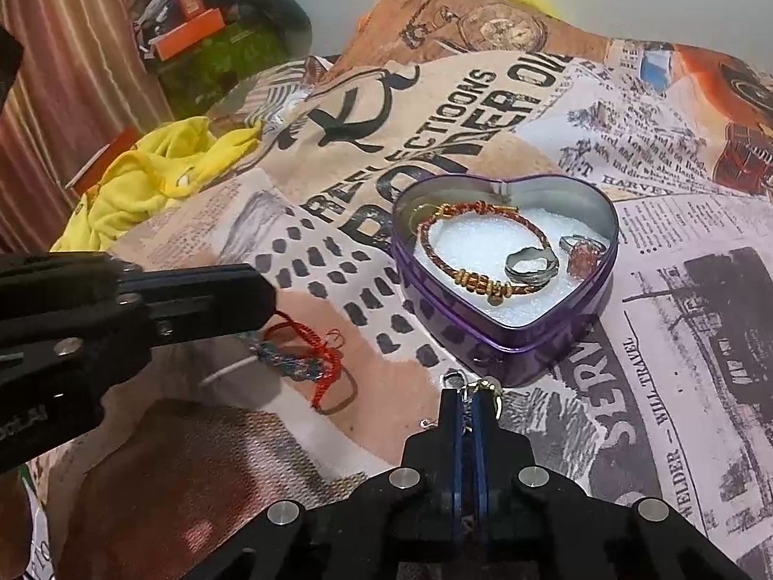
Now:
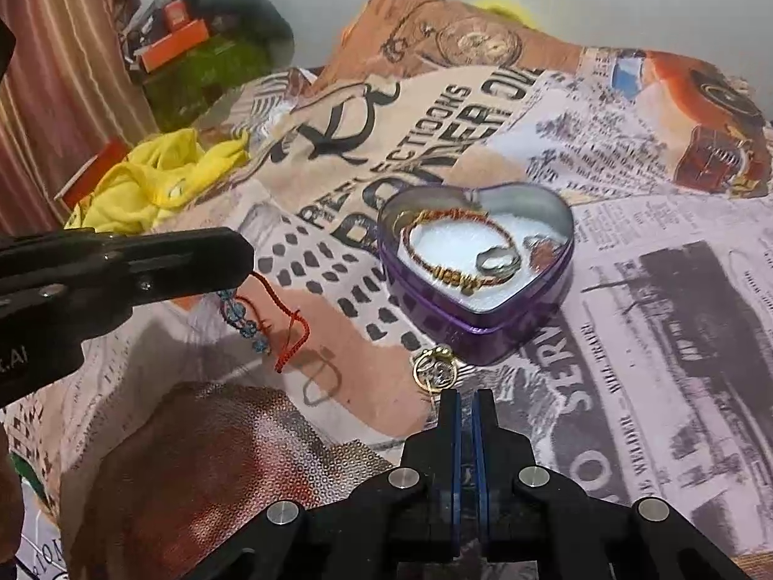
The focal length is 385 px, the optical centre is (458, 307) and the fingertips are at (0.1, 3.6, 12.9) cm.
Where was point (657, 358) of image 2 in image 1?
[706, 382]
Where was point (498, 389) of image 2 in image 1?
[528, 417]
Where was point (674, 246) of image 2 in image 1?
[720, 251]
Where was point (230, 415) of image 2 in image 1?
[217, 440]
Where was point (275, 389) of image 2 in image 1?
[269, 412]
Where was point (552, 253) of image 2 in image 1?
[594, 256]
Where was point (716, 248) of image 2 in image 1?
[763, 256]
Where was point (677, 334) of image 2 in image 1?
[726, 353]
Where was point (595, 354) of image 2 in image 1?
[640, 376]
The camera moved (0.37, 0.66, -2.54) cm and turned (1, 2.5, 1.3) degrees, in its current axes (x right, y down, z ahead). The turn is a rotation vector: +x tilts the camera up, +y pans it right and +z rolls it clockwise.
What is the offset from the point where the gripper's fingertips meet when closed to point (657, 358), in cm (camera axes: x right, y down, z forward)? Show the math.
Same point in image 1: (706, 382)
Lens distortion: too large to triangulate
Depth by eye ≈ 15.8 cm
Right of the camera ≈ 9.1 cm
Down from the camera ≈ 2.3 cm
Offset = (right, down, depth) - fingertips = (9.1, 2.3, 15.8) - (0.1, 3.6, 12.9) = (9.0, -1.3, 2.9) cm
Would the fingertips close on that exact spot? no
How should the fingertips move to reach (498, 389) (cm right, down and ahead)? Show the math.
Same point in image 1: (528, 417)
Lens distortion: small
With the camera's turn undone = (528, 417) rotated by (-1, -2.5, -1.3) degrees = (514, 422)
Disparity in y = 422 - 389 = 33 px
Pixels from centre = 422 - 307 = 115 px
Depth = (focal length × move down - pixels from centre × move ahead) / disparity = (385 × 0.66 - 115 × (-2.54)) / 33 = (254.1 - (-292.1)) / 33 = 546.2 / 33 = 16.6 cm
Right of the camera = (x - centre x) × depth / focal length = (498 - 458) × 16.6 / 385 = 1.7 cm
Down from the camera = (y - centre y) × depth / focal length = (389 - 307) × 16.6 / 385 = 3.5 cm
Offset = (right, down, depth) - fingertips = (1.7, 3.5, 16.6) - (0.1, 3.6, 12.9) = (1.6, -0.1, 3.7) cm
Would the fingertips close on that exact spot? no
